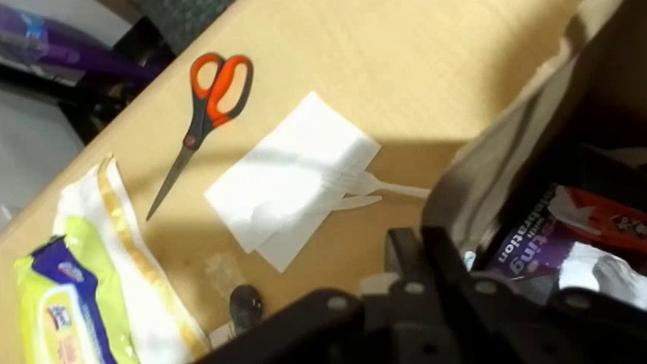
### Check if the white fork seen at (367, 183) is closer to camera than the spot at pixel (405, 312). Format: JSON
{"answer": false}

